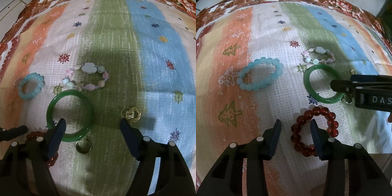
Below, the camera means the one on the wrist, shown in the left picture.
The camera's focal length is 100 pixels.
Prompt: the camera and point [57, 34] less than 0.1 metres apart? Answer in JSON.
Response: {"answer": false}

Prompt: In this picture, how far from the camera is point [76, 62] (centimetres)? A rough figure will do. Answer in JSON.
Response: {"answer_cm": 15}

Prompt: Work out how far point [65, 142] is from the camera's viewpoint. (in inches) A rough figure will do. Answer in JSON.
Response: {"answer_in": 5}

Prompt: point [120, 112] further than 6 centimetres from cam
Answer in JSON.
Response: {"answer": true}

